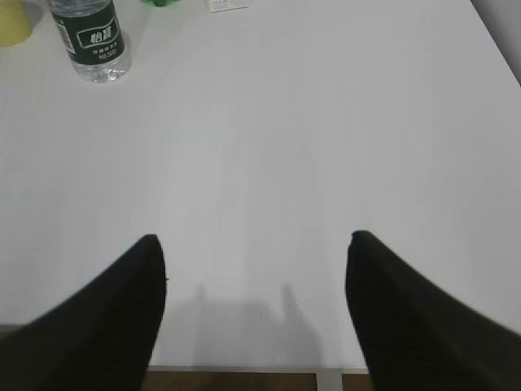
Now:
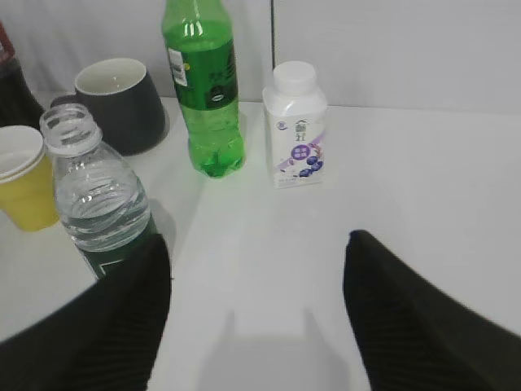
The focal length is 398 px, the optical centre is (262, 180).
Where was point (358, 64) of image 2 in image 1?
out of view
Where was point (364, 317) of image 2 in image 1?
on the gripper
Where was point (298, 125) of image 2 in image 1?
out of view
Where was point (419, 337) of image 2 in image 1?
on the gripper
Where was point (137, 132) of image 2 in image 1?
out of view
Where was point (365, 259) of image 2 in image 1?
on the gripper
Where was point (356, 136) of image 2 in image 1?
out of view
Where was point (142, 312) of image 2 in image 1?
on the gripper
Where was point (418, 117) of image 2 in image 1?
out of view
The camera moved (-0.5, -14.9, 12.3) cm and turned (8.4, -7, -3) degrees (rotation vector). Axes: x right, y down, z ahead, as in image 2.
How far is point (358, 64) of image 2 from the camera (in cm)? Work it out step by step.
Match in image 1: out of view, so can't triangulate
Depth by eye ~ 52.8 cm
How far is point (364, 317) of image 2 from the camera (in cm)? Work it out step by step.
Match in image 1: it moves with the camera, so can't triangulate
Depth by eye ~ 10.3 cm
